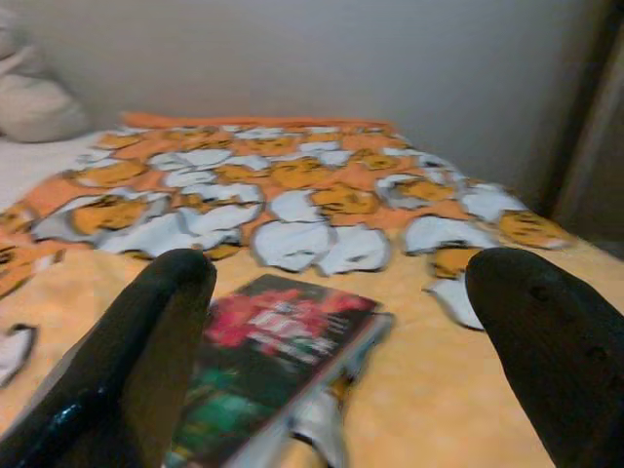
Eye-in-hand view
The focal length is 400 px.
The book near <262, 361> lies at roughly 28.4 centimeters from the camera.
Between the surface at <499, 291> and the surface at <186, 213>, the one more in the foreground is the surface at <499, 291>.
From the viewpoint of this photo, the surface at <350, 404> is 27.9 centimeters away.
From the viewpoint of this photo, the surface at <105, 287> is 34.4 centimeters away.
From the surface at <105, 287> to the book near <262, 361> it is 16.3 centimeters.
From the camera, the surface at <268, 360> is more distant than the surface at <546, 276> by 20.8 centimeters.
The distance from the camera to the surface at <345, 405> is 27.7 centimeters.
